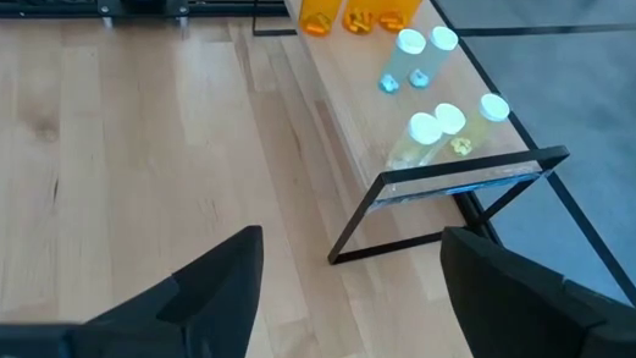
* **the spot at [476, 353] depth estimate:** 8.8cm.
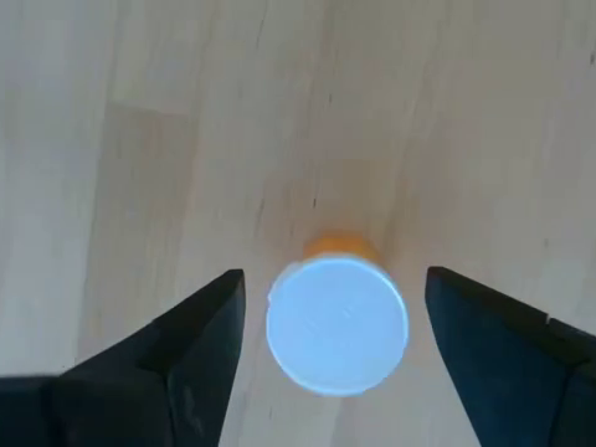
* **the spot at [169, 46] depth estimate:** 18.9cm.
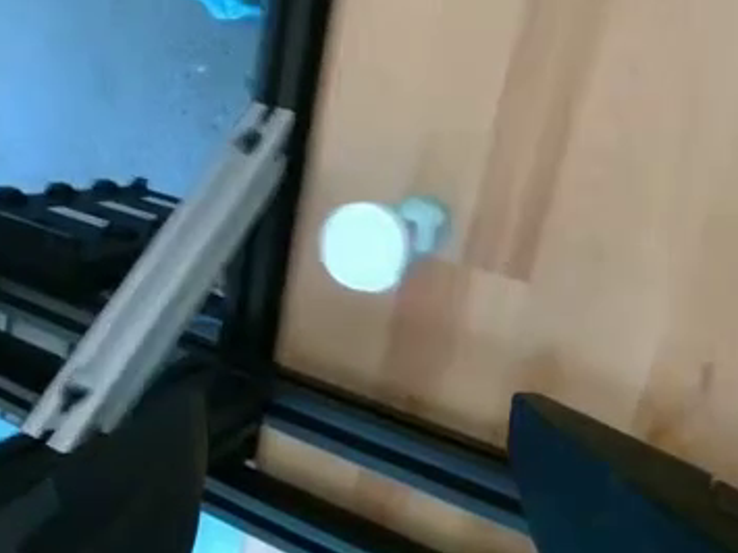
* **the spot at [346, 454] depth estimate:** 27.8cm.
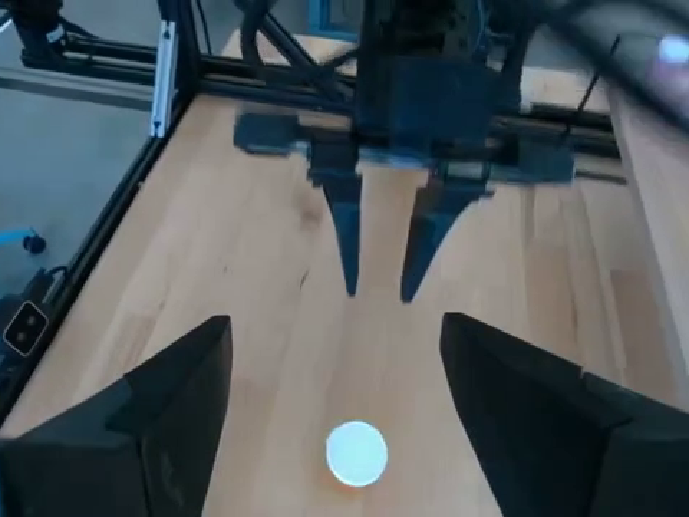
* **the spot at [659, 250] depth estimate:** 38.3cm.
